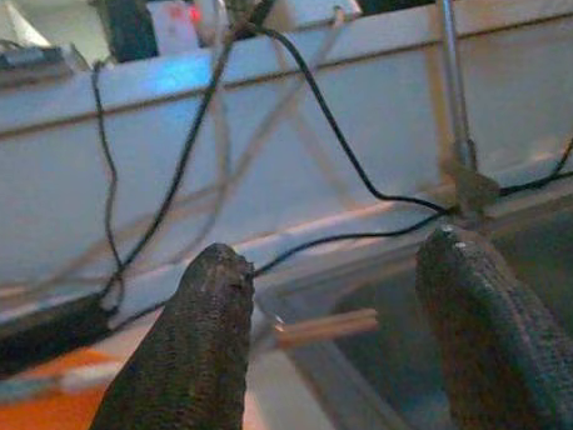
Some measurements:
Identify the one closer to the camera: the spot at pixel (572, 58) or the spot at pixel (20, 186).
spot at pixel (20, 186)
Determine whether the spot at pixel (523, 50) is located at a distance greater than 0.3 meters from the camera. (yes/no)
yes
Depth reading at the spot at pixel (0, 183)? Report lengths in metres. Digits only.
0.451
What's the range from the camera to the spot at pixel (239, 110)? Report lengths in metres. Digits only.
0.495
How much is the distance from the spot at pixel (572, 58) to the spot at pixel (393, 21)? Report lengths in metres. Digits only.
0.248
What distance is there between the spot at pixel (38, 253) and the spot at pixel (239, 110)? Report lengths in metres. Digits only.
0.228
